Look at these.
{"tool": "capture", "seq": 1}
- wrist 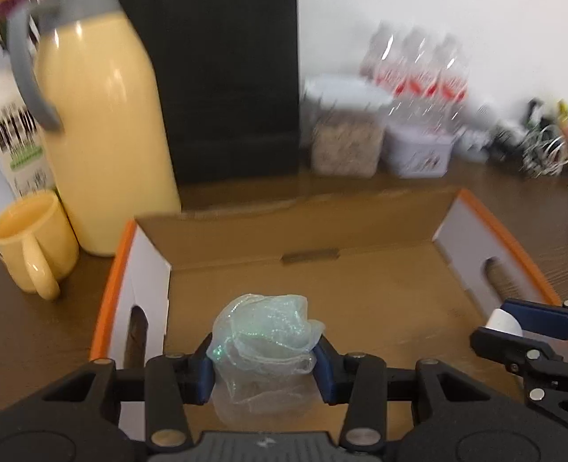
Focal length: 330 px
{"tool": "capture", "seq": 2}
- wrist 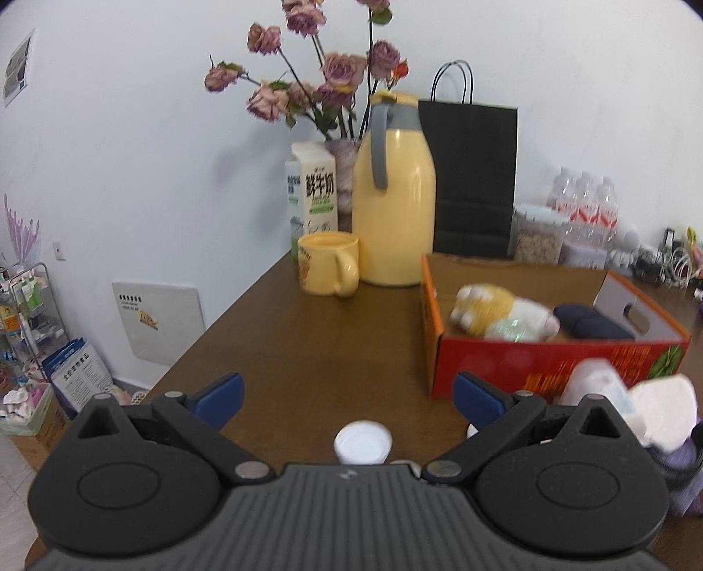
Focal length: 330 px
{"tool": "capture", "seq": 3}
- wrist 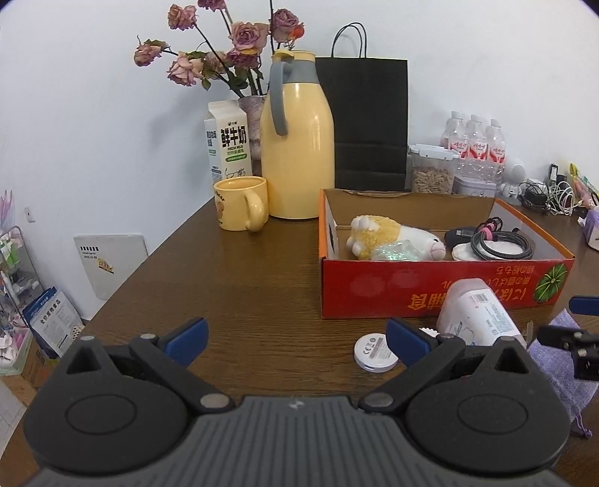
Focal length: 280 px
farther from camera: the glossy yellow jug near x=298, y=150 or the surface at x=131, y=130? The surface at x=131, y=130 is the more distant one.
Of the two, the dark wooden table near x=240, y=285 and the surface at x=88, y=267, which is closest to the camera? The dark wooden table near x=240, y=285, I think.
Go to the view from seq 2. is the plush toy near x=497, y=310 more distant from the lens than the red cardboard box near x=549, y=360 Yep
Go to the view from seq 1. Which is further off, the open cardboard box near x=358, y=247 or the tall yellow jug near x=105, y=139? I'd go with the open cardboard box.
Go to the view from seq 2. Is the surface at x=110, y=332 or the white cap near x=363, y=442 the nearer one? The white cap near x=363, y=442, by the look of it.
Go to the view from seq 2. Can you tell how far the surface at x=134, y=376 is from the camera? Somewhere near 47.5 inches.
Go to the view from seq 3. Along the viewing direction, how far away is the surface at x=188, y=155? Estimated at 29.5 inches.
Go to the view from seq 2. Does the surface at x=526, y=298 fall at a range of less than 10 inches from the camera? Nope
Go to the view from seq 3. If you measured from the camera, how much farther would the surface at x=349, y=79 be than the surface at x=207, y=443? Close to 18.8 inches.
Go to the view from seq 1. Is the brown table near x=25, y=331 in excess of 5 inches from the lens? Yep
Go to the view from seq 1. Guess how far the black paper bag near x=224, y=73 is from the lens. That's 15.5 inches.
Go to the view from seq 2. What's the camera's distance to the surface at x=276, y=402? 11.6 inches or so.
